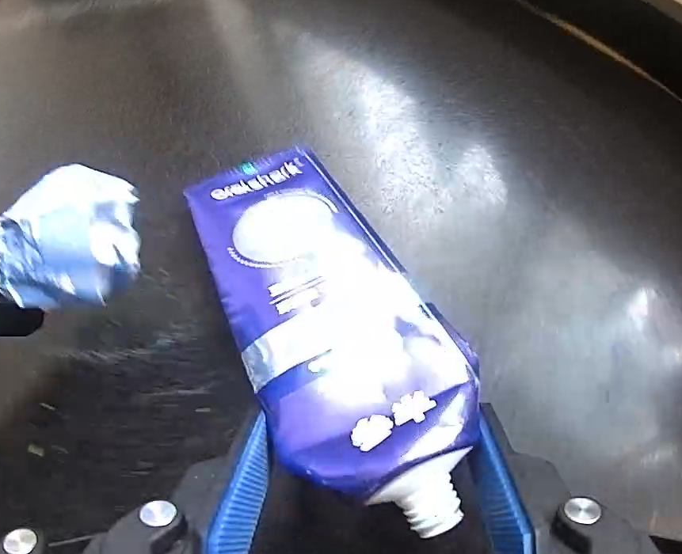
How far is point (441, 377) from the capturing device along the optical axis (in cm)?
10.6

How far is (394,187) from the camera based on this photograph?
182 millimetres

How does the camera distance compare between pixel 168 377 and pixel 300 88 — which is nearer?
pixel 168 377

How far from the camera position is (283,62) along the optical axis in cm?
22.7

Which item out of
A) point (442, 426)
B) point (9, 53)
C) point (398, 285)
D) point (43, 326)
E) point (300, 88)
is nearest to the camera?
point (442, 426)

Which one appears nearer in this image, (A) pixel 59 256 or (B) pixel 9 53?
(A) pixel 59 256

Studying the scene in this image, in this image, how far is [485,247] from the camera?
16.5 centimetres

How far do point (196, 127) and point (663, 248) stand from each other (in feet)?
0.684

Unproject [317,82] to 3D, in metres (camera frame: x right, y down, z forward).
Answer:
(-0.012, -0.092, 0.216)

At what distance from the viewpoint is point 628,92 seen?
0.619ft

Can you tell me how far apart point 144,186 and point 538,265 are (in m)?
0.168

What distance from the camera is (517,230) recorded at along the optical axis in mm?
166

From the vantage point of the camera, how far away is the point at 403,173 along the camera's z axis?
0.184 m

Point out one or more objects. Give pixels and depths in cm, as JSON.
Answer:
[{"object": "tube", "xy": [329, 313], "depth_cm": 12.0}]

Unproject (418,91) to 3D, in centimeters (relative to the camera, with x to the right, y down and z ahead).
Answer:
(3.4, -8.3, 20.4)

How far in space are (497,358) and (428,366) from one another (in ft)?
0.162

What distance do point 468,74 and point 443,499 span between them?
0.596ft

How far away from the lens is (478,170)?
0.590 ft
